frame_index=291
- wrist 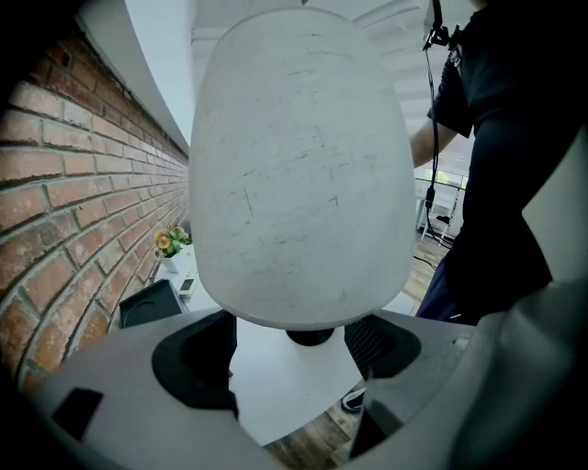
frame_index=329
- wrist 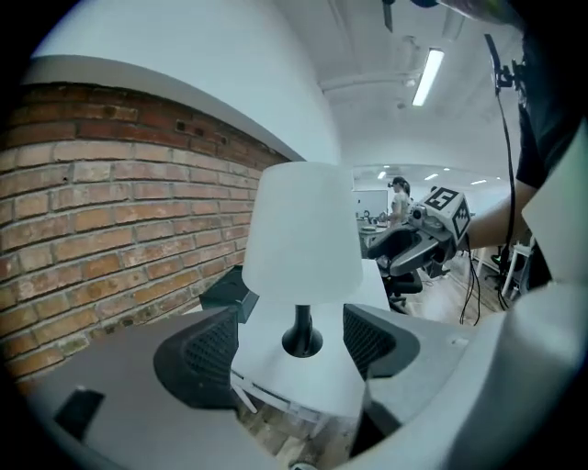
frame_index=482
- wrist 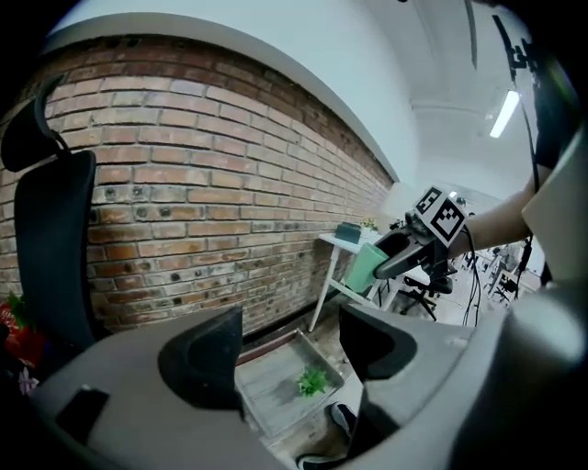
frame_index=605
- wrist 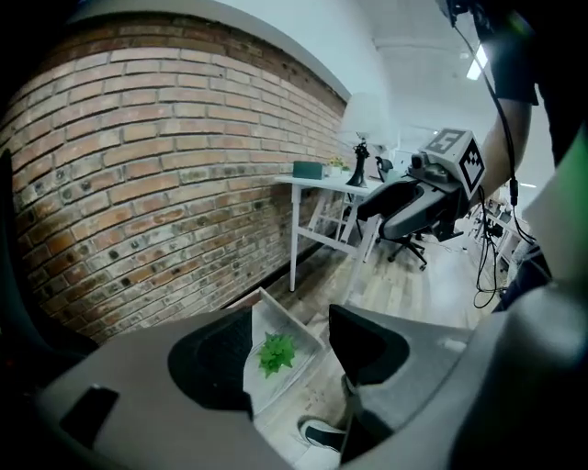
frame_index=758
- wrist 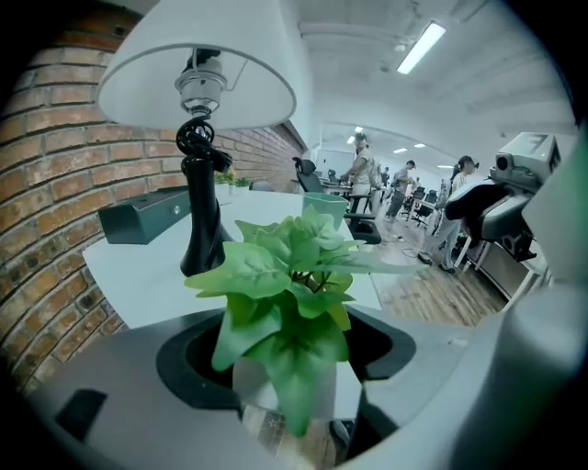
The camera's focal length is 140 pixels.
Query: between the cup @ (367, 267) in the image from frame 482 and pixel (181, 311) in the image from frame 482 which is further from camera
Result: pixel (181, 311) in the image from frame 482
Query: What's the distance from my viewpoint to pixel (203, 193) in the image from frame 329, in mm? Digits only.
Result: 456
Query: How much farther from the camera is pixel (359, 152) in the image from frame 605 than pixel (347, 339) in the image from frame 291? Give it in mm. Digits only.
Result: 411
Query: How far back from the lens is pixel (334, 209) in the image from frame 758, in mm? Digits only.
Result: 177
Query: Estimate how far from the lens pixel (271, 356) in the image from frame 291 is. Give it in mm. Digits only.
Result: 197
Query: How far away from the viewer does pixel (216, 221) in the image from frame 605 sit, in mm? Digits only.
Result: 556
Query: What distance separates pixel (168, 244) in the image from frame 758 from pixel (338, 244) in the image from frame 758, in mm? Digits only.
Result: 298
